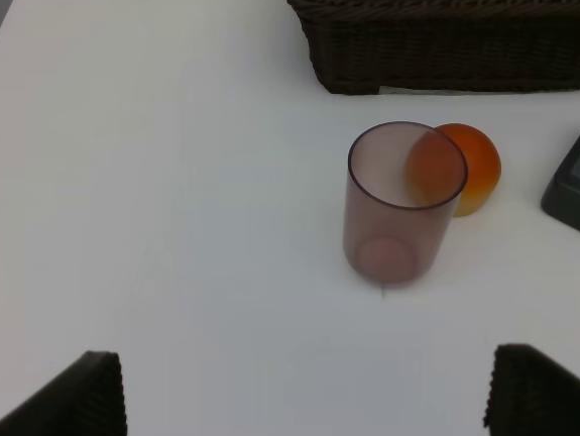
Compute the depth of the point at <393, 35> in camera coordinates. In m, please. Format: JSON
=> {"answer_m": 0.465}
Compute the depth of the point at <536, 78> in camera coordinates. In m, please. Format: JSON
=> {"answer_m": 0.508}
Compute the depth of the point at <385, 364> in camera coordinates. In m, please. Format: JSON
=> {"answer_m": 0.396}
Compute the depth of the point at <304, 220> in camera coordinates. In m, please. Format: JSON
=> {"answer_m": 0.462}
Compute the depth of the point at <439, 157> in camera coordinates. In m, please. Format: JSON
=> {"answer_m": 0.383}
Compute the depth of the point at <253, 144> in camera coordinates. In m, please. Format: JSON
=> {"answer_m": 0.504}
